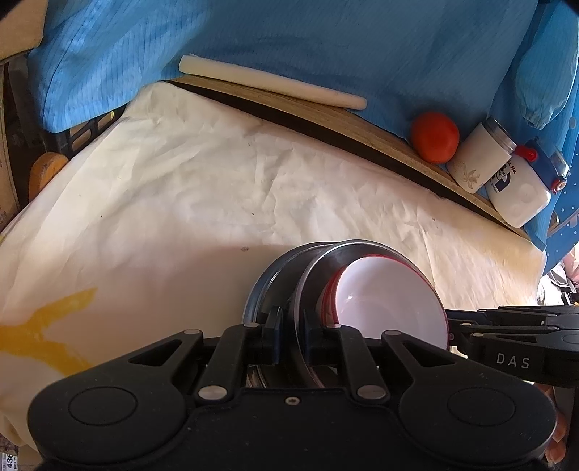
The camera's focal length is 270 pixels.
Between the point at (298, 354) and the point at (376, 146), what's the distance? In centimeters, please.
27.7

Tell me the distance between the point at (279, 17) and the point at (510, 296). In centimeters, please.
53.6

How far does the point at (298, 354) lie from the point of view of this shot? In centimeters, please.
12.2

Which is more close to camera, the point at (418, 303) or the point at (279, 17)?
point at (418, 303)

Work out how far the point at (297, 82) is from the camera's viewpoint. In centimeters, please.
27.0

distance from camera to the point at (257, 187)? In centimeters, please.
27.1

